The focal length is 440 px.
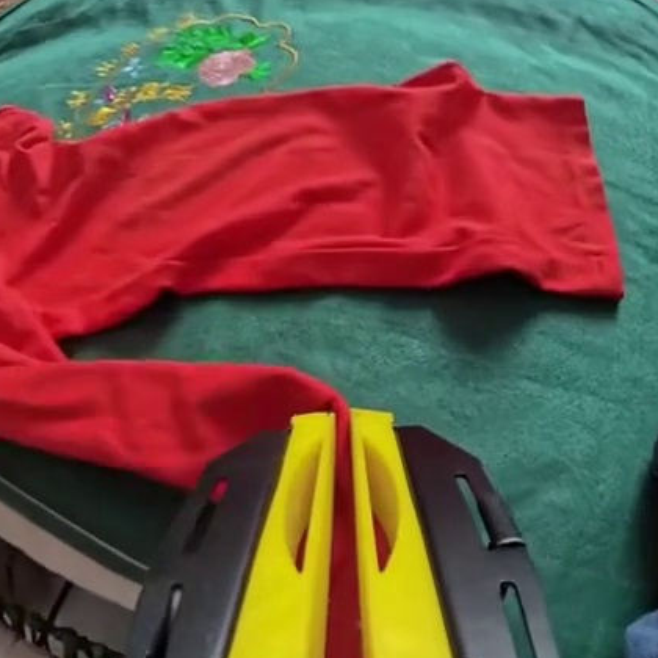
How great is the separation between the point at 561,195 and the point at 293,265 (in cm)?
23.2

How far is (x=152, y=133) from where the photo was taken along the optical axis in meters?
0.432

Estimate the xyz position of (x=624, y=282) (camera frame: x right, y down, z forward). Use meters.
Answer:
(0.238, -0.049, 0.318)

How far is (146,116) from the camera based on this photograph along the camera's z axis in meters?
0.478

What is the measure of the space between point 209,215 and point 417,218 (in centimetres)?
17.7

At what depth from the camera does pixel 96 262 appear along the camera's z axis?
1.295ft

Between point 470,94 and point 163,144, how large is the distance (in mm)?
299

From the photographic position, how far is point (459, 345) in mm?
315

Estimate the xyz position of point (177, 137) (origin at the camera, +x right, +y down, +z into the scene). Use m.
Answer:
(-0.153, -0.200, 0.431)

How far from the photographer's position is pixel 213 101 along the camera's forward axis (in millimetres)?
436

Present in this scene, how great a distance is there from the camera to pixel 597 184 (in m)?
0.341

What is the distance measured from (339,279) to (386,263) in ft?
0.125

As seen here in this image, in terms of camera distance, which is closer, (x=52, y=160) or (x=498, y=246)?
(x=498, y=246)

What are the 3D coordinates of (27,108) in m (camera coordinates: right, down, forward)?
(-0.455, -0.360, 0.568)

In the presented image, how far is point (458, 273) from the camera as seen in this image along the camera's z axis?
0.311m

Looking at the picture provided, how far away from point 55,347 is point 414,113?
37.0cm

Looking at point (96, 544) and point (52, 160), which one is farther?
point (52, 160)

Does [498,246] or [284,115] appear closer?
[498,246]

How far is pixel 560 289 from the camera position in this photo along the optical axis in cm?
31.0

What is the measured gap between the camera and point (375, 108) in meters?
0.390

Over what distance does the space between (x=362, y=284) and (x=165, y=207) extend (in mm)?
202
